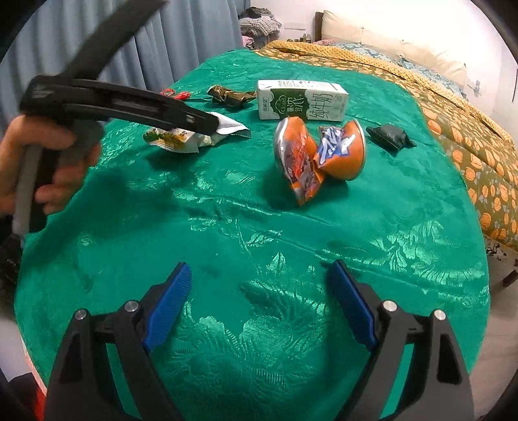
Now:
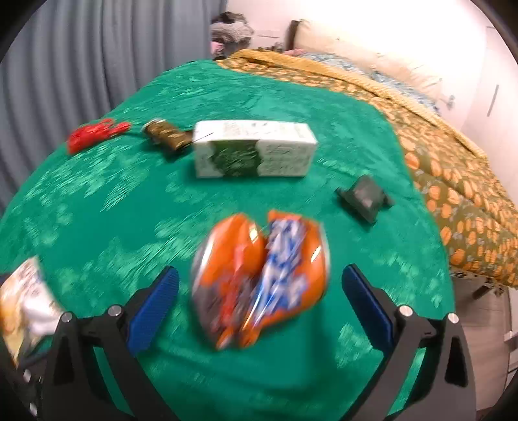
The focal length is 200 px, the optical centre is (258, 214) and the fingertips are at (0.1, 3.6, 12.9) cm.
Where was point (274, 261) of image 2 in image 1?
[327, 139]
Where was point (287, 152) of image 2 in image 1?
[327, 99]
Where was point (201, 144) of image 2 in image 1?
[264, 90]
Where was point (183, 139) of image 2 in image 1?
[244, 95]
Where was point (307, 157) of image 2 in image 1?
[342, 105]
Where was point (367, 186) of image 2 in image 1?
[391, 127]
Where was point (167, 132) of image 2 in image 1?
[230, 92]
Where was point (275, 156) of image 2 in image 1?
[319, 102]
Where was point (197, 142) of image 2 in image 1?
[261, 90]
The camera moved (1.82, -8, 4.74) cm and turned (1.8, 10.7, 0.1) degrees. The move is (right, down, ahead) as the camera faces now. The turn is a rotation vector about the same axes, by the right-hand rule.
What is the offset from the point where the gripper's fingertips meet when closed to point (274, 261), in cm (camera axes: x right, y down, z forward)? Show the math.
Match in image 1: (327, 139)
Lens distortion: too large to triangulate
Estimated depth: about 10.4 cm
Right of the camera = (x - centre x) * depth / focal length = (274 - 258) * 10.4 / 200 = 0.8 cm
Down from the camera = (y - centre y) * depth / focal length = (261 - 214) * 10.4 / 200 = 2.4 cm
Offset = (right, down, depth) - fingertips = (0.8, 2.4, 10.4) - (0.1, 3.6, 12.9) = (0.7, -1.2, -2.5) cm
Between the fingers? maybe
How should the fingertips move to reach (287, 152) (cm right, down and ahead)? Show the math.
Match in image 1: (327, 99)
Lens distortion: too large to triangulate
Estimated depth: about 18.5 cm
Right of the camera: about 2.7 cm
Down from the camera: about -6.0 cm
Offset = (right, down, depth) - fingertips = (2.7, -6.0, 18.5) - (0.1, 3.6, 12.9) = (2.6, -9.6, 5.6) cm
Between the fingers? no
